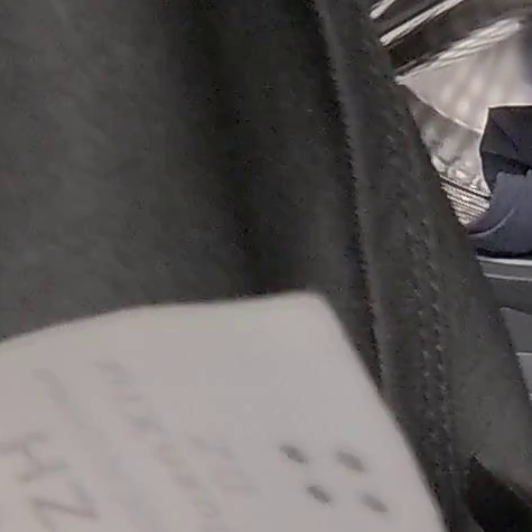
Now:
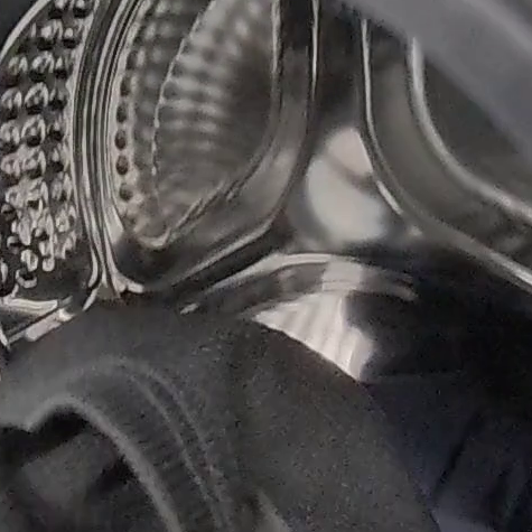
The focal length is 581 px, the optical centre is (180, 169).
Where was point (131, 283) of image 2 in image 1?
hidden
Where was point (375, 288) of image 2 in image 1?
out of view
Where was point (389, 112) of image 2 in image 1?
out of view
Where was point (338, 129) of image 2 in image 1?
out of view
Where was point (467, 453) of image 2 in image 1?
out of view
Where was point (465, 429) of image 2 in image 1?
out of view
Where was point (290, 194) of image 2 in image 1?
out of view
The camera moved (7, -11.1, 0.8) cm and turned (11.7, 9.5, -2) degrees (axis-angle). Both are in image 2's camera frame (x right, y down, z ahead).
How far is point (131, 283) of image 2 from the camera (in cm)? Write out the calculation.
In image 1: hidden, so can't triangulate
Estimated depth ≈ 53.8 cm
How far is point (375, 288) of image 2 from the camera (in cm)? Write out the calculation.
In image 1: out of view, so can't triangulate
Estimated depth ≈ 40.7 cm
